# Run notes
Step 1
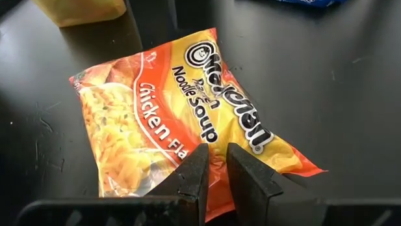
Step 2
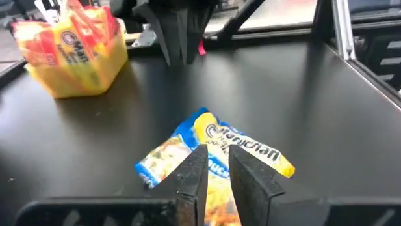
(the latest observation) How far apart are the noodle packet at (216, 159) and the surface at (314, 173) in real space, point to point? approximately 10.3 cm
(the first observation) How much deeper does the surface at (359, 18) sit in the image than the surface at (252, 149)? approximately 6.7 cm
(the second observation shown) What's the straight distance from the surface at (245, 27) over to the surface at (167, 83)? approximately 27.6 cm
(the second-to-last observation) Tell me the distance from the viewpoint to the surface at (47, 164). approximately 13.1 cm
